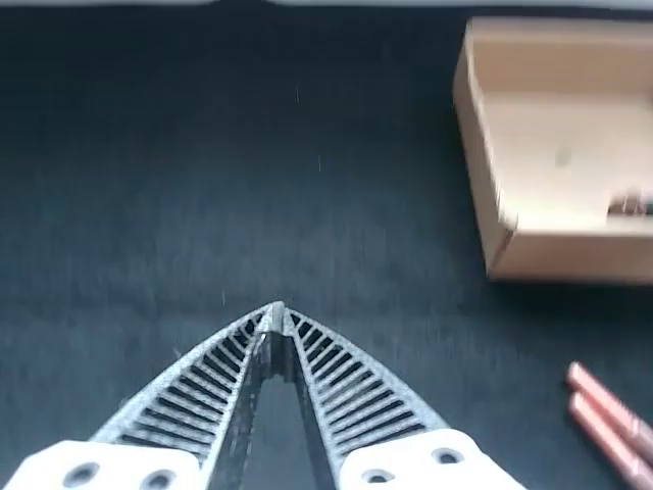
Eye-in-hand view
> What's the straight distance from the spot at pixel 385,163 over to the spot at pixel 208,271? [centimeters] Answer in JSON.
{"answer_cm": 13.0}
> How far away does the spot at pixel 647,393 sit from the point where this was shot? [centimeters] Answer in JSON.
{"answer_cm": 21.2}
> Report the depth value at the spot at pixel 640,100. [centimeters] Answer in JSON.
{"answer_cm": 32.9}
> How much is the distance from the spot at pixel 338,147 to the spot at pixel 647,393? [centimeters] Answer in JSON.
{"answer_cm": 20.9}
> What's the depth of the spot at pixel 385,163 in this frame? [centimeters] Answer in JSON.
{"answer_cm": 29.5}
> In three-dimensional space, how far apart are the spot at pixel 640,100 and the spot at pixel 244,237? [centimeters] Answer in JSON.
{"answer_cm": 29.6}
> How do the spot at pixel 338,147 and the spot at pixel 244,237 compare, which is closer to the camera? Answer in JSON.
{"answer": "spot at pixel 244,237"}
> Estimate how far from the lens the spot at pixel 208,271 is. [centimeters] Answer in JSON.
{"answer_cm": 24.3}
